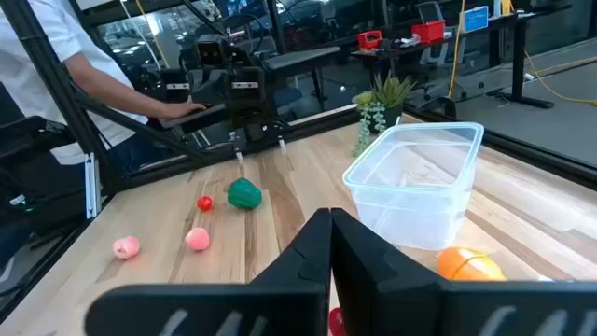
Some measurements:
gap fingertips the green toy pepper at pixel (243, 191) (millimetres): 385
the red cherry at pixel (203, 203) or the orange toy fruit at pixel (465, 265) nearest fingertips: orange toy fruit
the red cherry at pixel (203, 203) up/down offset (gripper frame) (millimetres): down by 181
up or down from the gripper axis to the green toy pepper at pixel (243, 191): down
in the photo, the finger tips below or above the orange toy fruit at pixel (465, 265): above
